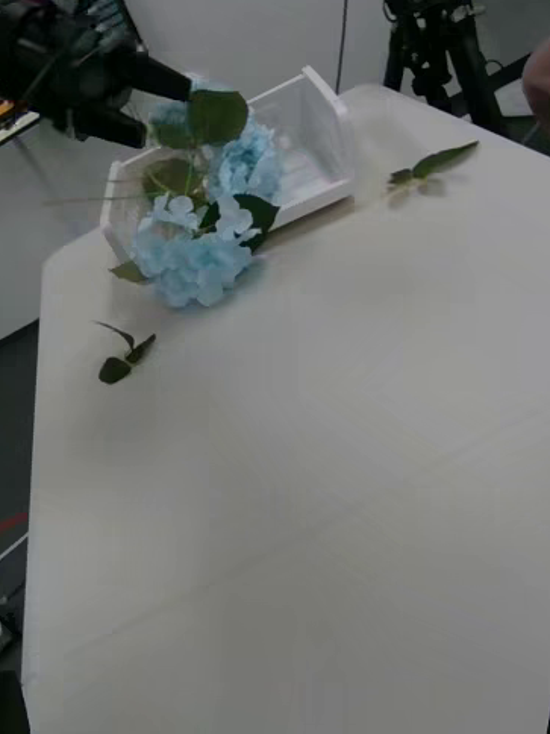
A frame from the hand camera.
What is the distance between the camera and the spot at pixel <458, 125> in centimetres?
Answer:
89.1 centimeters
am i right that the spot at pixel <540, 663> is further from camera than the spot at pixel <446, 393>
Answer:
no
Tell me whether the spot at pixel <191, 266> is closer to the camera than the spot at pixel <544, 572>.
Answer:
no
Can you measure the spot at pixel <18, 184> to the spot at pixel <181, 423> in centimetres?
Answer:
208.0 centimeters
